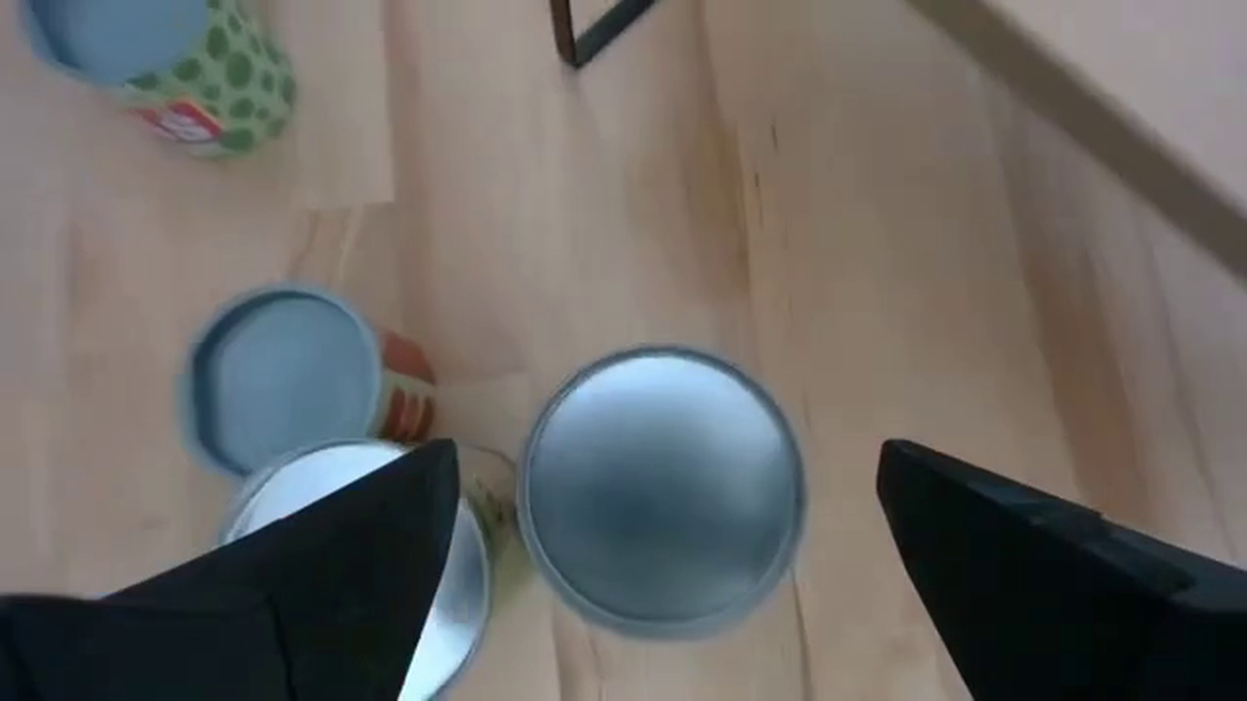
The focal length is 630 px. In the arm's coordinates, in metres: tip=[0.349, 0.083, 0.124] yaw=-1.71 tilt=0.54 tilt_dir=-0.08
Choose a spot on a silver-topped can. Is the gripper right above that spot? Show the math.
Silver-topped can: at (663, 487)
Where the gripper would land: (670, 463)
Gap right in the picture ≈ -0.001 m
Gap up in the picture ≈ -0.006 m
Picture right, in the arm's axes = (cos(yaw), sin(yaw)) = (cos(-1.71), sin(-1.71)) = (-0.139, -0.990)
Picture up, in the arm's axes = (-sin(yaw), cos(yaw)) = (0.990, -0.139)
Move = gap right × picture right + gap up × picture up = -0.001 × (-0.139, -0.990) + (-0.006) × (0.990, -0.139) = (-0.006, 0.002) m
Goal = tip + move = (0.349, 0.083) + (-0.006, 0.002) = (0.343, 0.085) m
Distance to move = √((-0.006)² + 0.002²) = 0.006 m
Lined up (within 0.02 m)? 0.006 < 0.02, so yes
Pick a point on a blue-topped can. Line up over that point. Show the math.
Blue-topped can: at (283, 380)
Where the gripper would land: (670, 463)
Gap right in the picture ≈ -0.123 m
Gap up in the picture ≈ 0.026 m
Picture right, in the arm's axes = (cos(yaw), sin(yaw)) = (cos(-1.71), sin(-1.71)) = (-0.139, -0.990)
Picture up, in the arm's axes = (-sin(yaw), cos(yaw)) = (0.990, -0.139)
Move = gap right × picture right + gap up × picture up = -0.123 × (-0.139, -0.990) + 0.026 × (0.990, -0.139) = (0.043, 0.118) m
Goal = tip + move = (0.349, 0.083) + (0.043, 0.118) = (0.392, 0.201) m
Distance to move = √(0.043² + 0.118²) = 0.126 m
Lined up before the move (within 0.02 m)? 0.126 ≥ 0.02, so no
